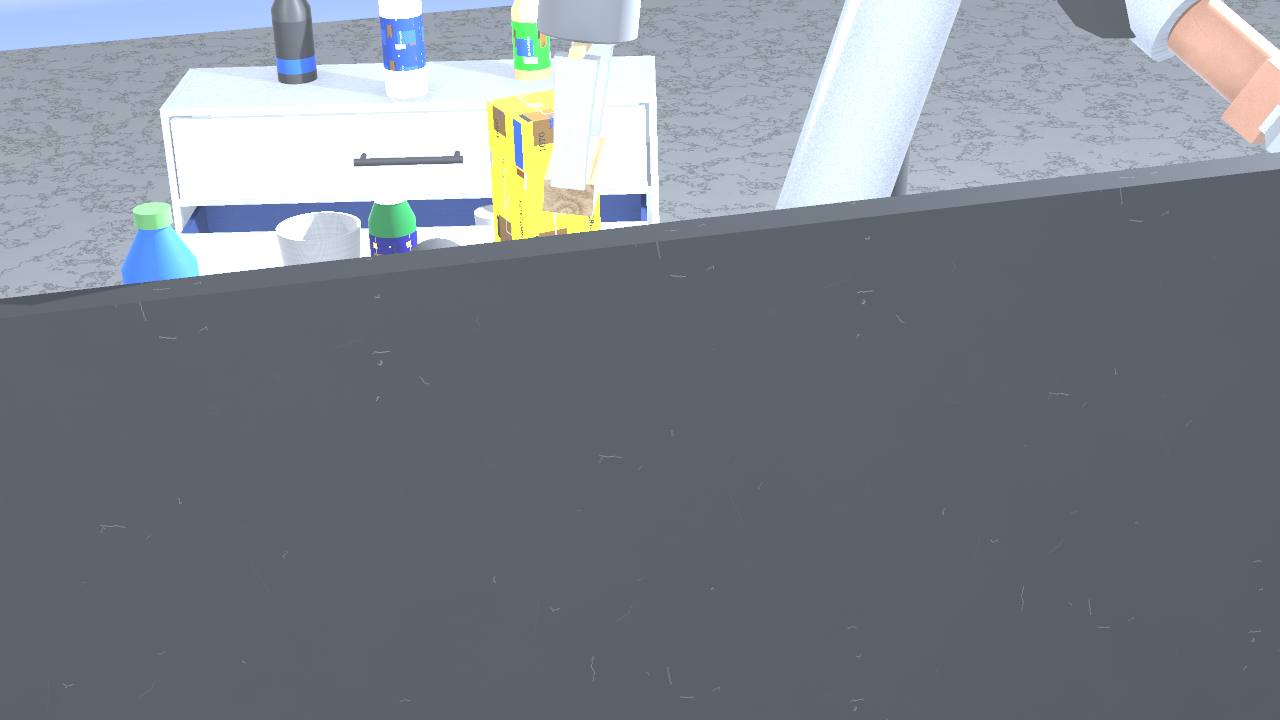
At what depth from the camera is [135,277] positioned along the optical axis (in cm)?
159.0

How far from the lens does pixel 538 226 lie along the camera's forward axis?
1.670m

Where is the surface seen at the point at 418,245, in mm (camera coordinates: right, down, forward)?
(-200, -103, 1779)

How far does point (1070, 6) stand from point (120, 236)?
3.333 meters

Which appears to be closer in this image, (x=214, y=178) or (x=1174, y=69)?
(x=214, y=178)

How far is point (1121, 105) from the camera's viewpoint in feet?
16.361

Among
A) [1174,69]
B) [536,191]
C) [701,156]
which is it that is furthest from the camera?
[1174,69]

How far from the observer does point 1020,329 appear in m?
0.836

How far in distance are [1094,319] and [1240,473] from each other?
0.382ft

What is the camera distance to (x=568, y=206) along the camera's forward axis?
1.252 metres

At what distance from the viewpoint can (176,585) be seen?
2.576 ft

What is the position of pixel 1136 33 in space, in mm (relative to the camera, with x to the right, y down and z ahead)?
(327, -215, 1301)

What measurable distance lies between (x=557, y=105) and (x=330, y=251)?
53.0 cm

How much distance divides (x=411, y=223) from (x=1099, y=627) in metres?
1.018

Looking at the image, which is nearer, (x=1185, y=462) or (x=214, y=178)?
(x=1185, y=462)

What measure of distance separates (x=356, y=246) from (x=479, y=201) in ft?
4.095

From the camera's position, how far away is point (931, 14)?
1188 mm

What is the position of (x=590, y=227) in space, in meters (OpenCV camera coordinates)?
(-0.042, -0.114, 1.693)

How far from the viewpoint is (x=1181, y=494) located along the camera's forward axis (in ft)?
2.925

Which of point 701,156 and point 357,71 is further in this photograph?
point 701,156

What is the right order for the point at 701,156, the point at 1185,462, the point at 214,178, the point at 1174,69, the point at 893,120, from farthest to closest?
1. the point at 1174,69
2. the point at 701,156
3. the point at 214,178
4. the point at 893,120
5. the point at 1185,462

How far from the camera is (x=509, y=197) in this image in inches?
66.41

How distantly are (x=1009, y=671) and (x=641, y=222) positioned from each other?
6.166ft
